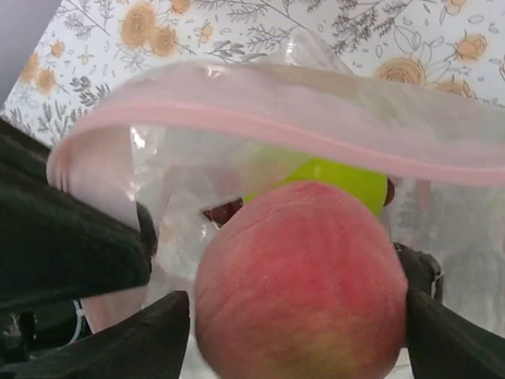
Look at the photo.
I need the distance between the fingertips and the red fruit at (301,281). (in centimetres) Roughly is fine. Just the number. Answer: 3
